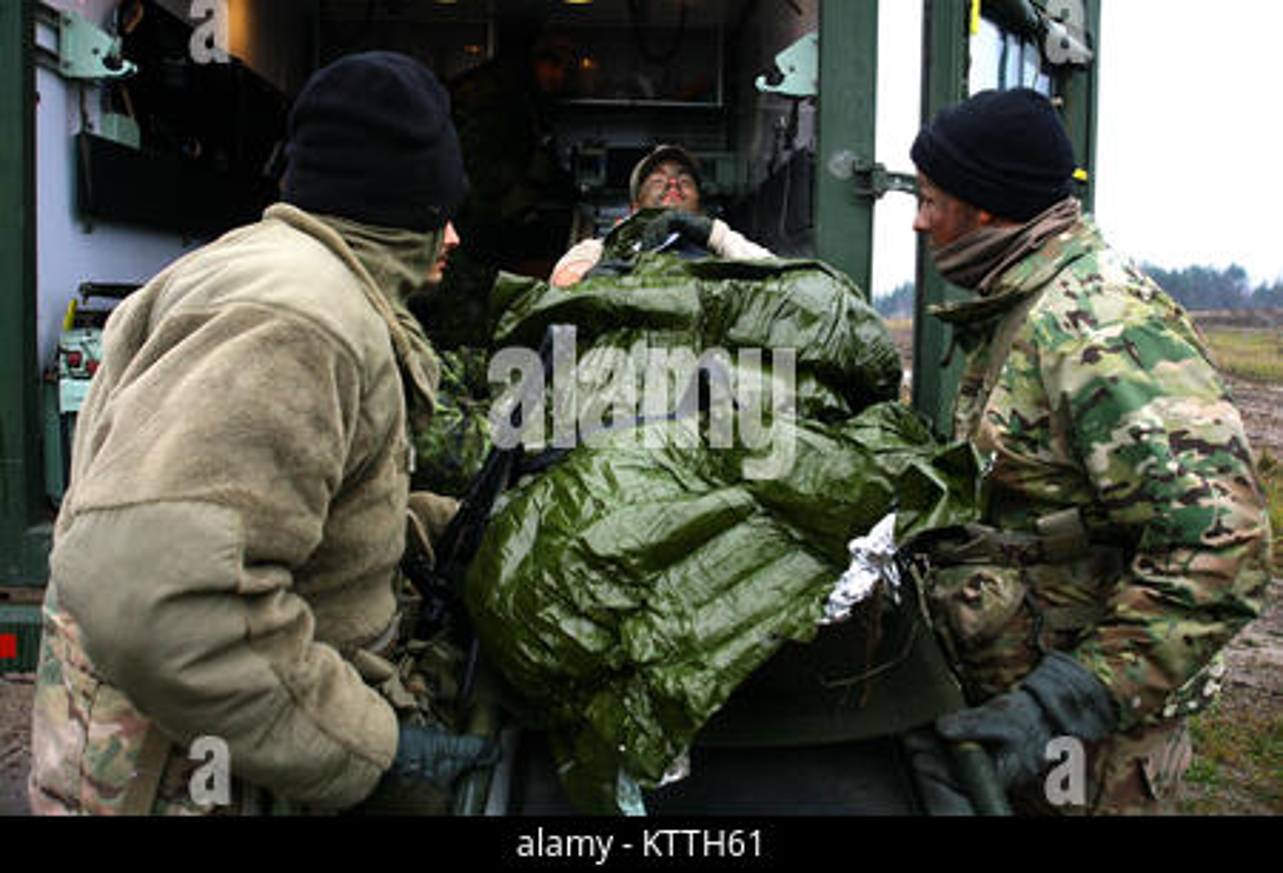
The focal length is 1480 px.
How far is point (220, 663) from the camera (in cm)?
149.2
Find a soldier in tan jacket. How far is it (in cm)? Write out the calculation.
Location: (260, 486)
Opposite edges: (169, 811), (380, 52)
Apparent size = √((380 − 169)² + (811 − 52)²) = 788 px
True size ≈ 84.0 cm
Distance = focal length × true size / apparent size = 1480 × 84.0 / 788 = 157.8 cm
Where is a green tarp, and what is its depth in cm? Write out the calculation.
Location: (694, 506)
Opposite edges: (551, 740), (836, 278)
Apparent size = √((836 − 551)² + (740 − 278)²) = 543 px
True size ≈ 67.1 cm
Distance = focal length × true size / apparent size = 1480 × 67.1 / 543 = 182.9 cm
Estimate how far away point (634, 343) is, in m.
2.083
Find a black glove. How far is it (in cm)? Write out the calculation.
Location: (1036, 717)
Opposite edges: (950, 740), (1107, 691)
Apparent size = √((1107 − 950)² + (740 − 691)²) = 164 px
True size ≈ 20.9 cm
Distance = focal length × true size / apparent size = 1480 × 20.9 / 164 = 188.6 cm
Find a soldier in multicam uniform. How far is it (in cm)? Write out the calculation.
Location: (1079, 477)
Opposite edges: (1016, 95), (1136, 808)
Apparent size = √((1136 − 1016)² + (808 − 95)²) = 723 px
True size ≈ 99.3 cm
Distance = focal length × true size / apparent size = 1480 × 99.3 / 723 = 203.3 cm
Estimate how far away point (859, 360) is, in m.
2.148
